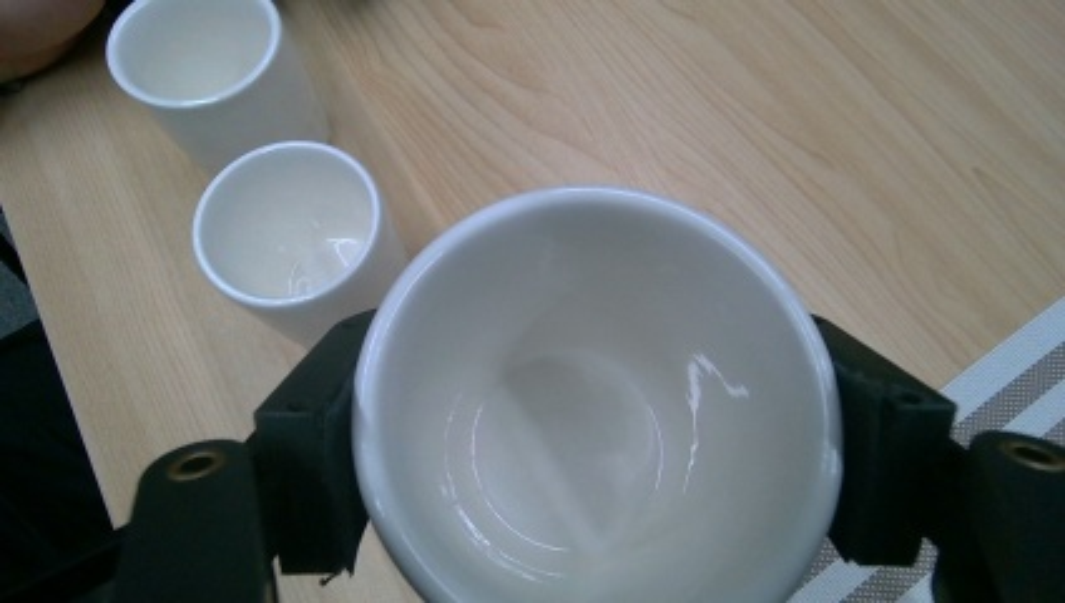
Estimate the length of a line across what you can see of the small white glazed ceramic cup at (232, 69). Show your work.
Physical size ≈ 5.9 cm
Opposite edges: (137, 98), (296, 51)
Apparent size = √((296 − 137)² + (98 − 51)²) = 166 px
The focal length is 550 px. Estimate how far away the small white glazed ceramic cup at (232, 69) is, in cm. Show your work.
Distance = focal length × physical size ÷ apparent size = 550 × 5.9 ÷ 166 = 19.5 cm
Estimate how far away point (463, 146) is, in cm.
27.2
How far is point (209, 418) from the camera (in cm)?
22.3
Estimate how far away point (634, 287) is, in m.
0.092
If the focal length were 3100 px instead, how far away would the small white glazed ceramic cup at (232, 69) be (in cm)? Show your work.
Distance = focal length × physical size ÷ apparent size = 3100 × 5.9 ÷ 166 = 110.2 cm
